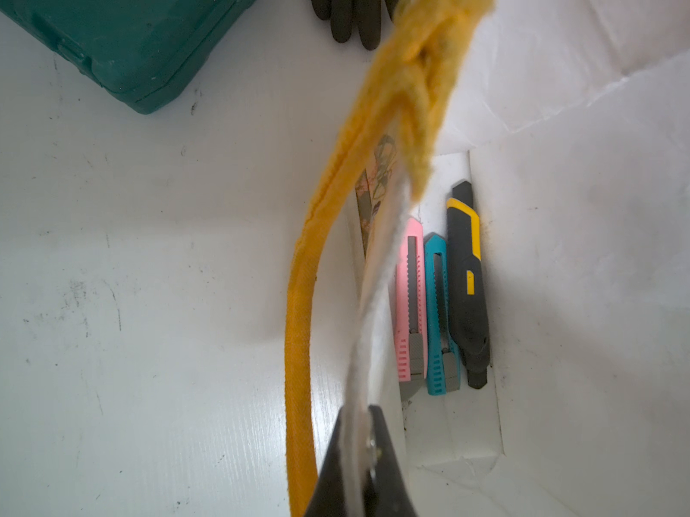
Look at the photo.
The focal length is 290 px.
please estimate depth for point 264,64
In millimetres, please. About 256 mm.
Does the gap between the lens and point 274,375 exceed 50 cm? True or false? False.
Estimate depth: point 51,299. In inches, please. About 8.8 in.
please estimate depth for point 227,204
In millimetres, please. About 248 mm.
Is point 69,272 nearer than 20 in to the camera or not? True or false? True.
